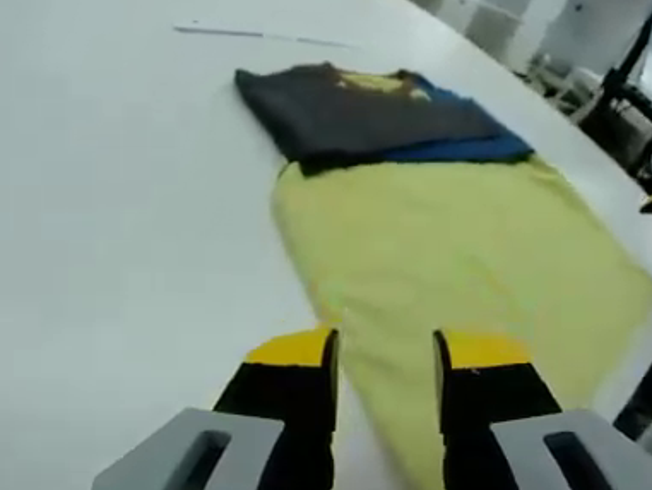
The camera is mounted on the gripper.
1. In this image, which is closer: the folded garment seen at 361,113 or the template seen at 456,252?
The template
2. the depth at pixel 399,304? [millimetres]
About 219 mm
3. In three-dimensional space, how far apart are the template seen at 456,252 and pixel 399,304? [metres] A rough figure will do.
About 0.07 m
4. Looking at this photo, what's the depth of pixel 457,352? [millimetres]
About 97 mm
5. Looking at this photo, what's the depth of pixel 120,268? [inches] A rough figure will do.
About 7 in
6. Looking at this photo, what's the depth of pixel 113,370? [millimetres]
About 153 mm
